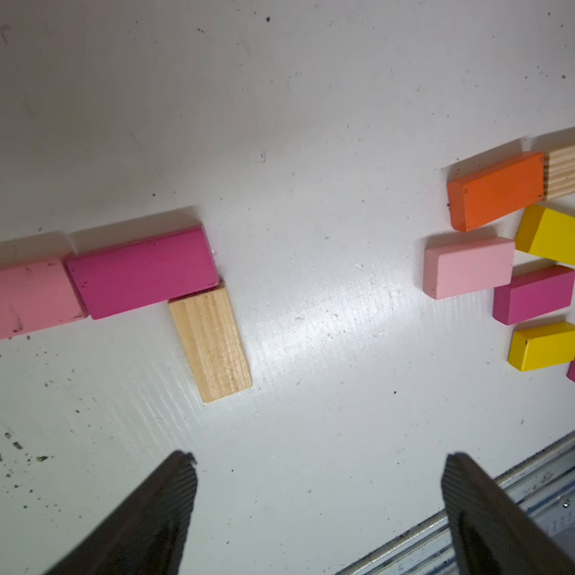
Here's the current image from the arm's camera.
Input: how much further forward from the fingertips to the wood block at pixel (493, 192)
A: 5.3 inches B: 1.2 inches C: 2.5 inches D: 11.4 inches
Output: A
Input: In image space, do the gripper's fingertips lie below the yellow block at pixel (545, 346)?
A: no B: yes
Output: B
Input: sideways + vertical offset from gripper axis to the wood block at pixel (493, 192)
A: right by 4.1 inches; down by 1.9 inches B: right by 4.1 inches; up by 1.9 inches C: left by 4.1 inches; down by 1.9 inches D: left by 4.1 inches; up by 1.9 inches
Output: B
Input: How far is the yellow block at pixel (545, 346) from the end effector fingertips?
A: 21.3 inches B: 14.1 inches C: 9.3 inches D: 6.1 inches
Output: C
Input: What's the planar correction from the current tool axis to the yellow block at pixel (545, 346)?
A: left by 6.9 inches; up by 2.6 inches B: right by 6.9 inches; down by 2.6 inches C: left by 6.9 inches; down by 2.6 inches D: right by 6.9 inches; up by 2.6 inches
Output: B
